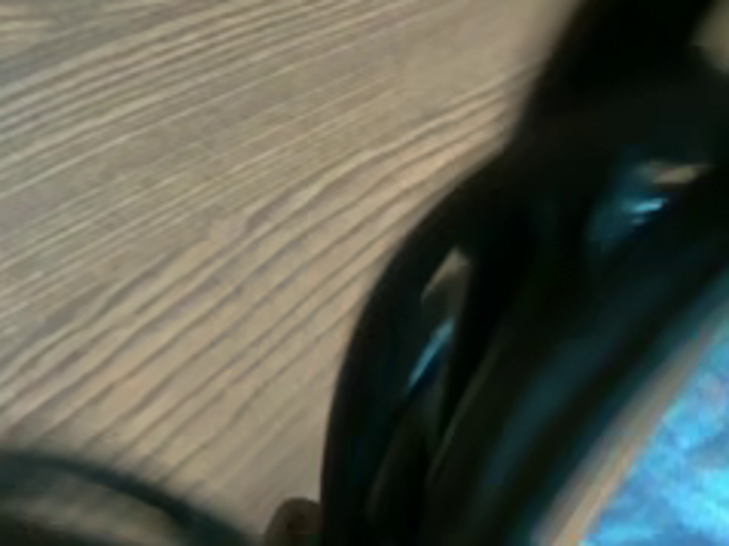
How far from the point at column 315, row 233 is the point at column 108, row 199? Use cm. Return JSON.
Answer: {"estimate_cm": 11.0}
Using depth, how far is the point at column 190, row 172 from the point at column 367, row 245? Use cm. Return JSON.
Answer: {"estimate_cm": 10.8}
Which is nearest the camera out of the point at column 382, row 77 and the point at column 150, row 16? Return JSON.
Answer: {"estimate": "point at column 150, row 16"}
